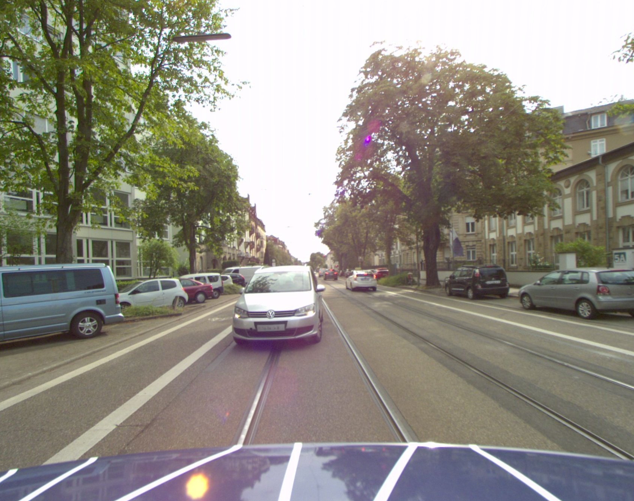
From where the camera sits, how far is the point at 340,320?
11.0m

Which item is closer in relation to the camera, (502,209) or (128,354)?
(128,354)

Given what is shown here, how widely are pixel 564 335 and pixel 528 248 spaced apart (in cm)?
2508

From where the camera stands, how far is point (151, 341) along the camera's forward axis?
27.7 ft

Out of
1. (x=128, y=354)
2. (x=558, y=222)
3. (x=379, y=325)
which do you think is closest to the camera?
(x=128, y=354)

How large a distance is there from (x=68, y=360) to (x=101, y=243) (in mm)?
23924

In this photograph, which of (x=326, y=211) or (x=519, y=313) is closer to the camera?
(x=519, y=313)

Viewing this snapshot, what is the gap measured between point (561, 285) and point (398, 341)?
6.46 m

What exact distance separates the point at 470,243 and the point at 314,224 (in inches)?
1314

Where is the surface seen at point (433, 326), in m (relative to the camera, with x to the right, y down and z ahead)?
(3.19, 2.13, 9.60)

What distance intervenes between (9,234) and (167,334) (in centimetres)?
1201

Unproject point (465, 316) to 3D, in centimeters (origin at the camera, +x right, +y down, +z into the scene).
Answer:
(479, 218, 1128)

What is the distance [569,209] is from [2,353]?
31.5 metres

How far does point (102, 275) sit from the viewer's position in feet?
28.9

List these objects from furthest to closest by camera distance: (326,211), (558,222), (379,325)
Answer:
(326,211) > (558,222) > (379,325)

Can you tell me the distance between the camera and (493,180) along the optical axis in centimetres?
2120

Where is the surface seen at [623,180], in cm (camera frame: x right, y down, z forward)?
(1802, -406, 2160)

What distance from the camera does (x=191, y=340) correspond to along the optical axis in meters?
8.45

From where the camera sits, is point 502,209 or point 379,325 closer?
point 379,325

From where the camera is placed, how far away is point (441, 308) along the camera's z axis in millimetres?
13681

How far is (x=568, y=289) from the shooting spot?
34.9 feet

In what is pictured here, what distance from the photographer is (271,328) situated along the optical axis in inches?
250

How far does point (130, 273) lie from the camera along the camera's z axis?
2579 centimetres
